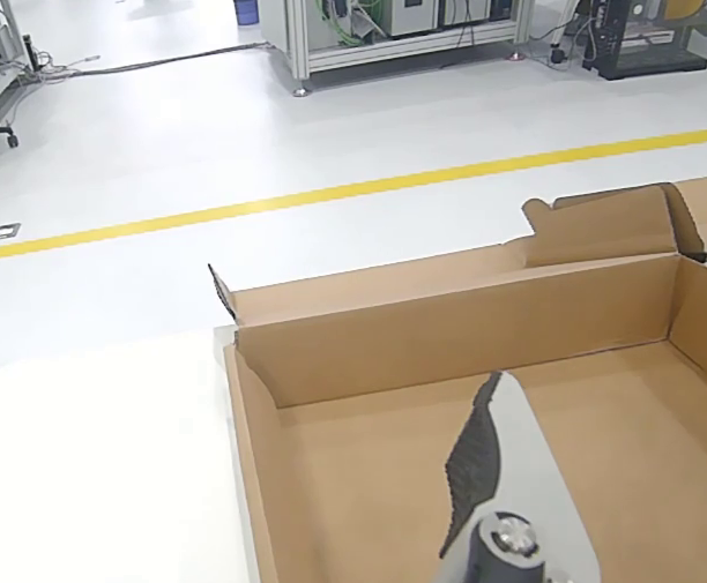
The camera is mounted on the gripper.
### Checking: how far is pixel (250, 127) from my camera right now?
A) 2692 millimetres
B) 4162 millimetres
A)

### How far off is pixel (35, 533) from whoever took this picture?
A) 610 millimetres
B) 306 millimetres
B)

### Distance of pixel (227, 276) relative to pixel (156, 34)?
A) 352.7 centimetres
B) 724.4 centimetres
A)

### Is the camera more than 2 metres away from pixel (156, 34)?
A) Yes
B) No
A)

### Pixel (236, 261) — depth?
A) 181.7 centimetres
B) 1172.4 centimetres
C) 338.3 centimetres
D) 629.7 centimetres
A)

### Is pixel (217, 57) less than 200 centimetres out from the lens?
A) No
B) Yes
A)

